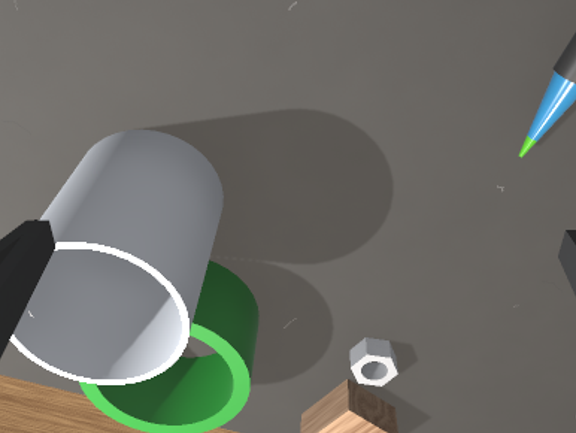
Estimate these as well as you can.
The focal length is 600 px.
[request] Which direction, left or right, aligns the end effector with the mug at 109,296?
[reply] left
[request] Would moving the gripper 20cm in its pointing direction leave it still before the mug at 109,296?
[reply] Nope.
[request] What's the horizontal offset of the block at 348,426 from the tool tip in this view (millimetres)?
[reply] right by 23
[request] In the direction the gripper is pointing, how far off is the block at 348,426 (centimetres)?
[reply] 15.2
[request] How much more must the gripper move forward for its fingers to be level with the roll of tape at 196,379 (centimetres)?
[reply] 15.9
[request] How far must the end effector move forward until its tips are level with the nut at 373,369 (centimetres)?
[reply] 17.0
